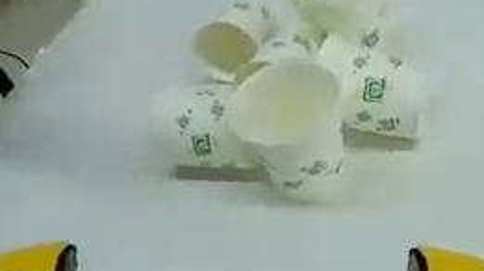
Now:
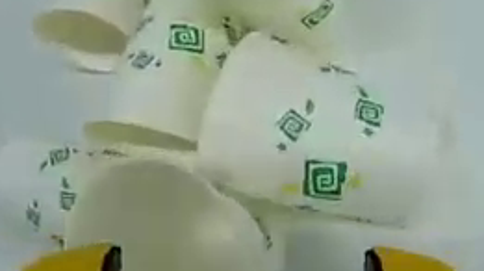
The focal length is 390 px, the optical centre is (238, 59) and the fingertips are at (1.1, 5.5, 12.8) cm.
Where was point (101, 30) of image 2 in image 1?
[239, 45]
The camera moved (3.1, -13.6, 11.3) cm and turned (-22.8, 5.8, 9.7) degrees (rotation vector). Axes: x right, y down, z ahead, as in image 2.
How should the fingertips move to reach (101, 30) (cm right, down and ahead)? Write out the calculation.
Same point in image 1: (239, 45)
Lens distortion: small
With the camera's turn undone = (239, 45) rotated by (22.8, -5.8, -9.7) degrees = (180, -118)
Disparity in y = -118 − 30 = -148 px
Pixels from centre = -118 − 59 = -177 px
Depth = (focal length × move down − pixels from centre × move ahead) ÷ disparity = (390 × (-13.6) − (-177) × 11.3) ÷ (-148) = (-5304 − (-2000.1)) ÷ (-148) = -3303.9 ÷ (-148) = 22.3 cm
Right of the camera ≈ -8.2 cm
Down from the camera ≈ -1.7 cm
Offset = (right, down, depth) − fingertips = (-8.2, -1.7, 22.3) − (1.1, 5.5, 12.8) = (-9.3, -7.2, 9.5) cm
Between the fingers? no
